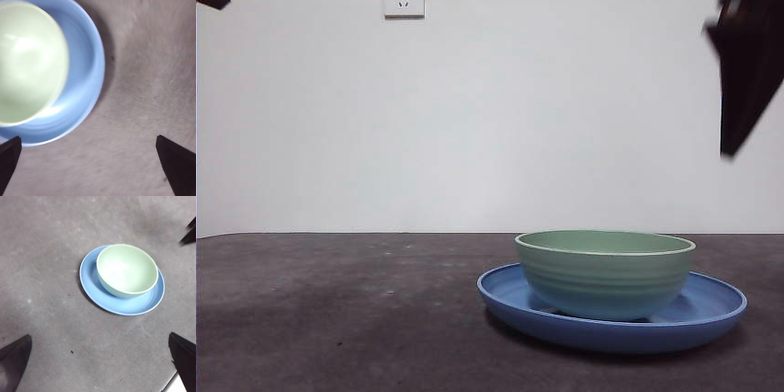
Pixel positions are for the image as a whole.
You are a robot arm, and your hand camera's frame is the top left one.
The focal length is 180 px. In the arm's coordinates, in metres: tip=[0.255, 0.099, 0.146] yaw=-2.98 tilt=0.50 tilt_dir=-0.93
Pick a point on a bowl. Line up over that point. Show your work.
Bowl: pixel (12, 61)
Spot straight below the gripper: (111, 126)
Gap right in the picture: about -0.138 m
Gap up in the picture: about 0.089 m
Picture right, in the arm's axes = (cos(yaw), sin(yaw)) = (cos(-2.98), sin(-2.98)) = (-0.987, -0.161)
Picture up, in the arm's axes = (-sin(yaw), cos(yaw)) = (0.161, -0.987)
Move = gap right * picture right + gap up * picture up = -0.138 * (-0.987, -0.161) + 0.089 * (0.161, -0.987) = (0.151, -0.066) m
Target = tip + move = (0.255, 0.099) + (0.151, -0.066) = (0.406, 0.033) m
Length of the move = sqrt(0.151^2 + (-0.066)^2) = 0.165 m
Lined up before moving (within 0.02 m)? 0.165 >= 0.02, so no
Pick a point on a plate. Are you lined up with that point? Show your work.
Plate: pixel (81, 69)
Spot straight below the gripper: (111, 126)
Gap right in the picture: about -0.040 m
Gap up in the picture: about 0.075 m
Picture right, in the arm's axes = (cos(yaw), sin(yaw)) = (cos(-2.98), sin(-2.98)) = (-0.987, -0.161)
Picture up, in the arm's axes = (-sin(yaw), cos(yaw)) = (0.161, -0.987)
Move = gap right * picture right + gap up * picture up = -0.040 * (-0.987, -0.161) + 0.075 * (0.161, -0.987) = (0.052, -0.068) m
Target = tip + move = (0.255, 0.099) + (0.052, -0.068) = (0.307, 0.031) m
Length of the move = sqrt(0.052^2 + (-0.068)^2) = 0.086 m
Lined up (within 0.02 m)? 0.086 >= 0.02, so no
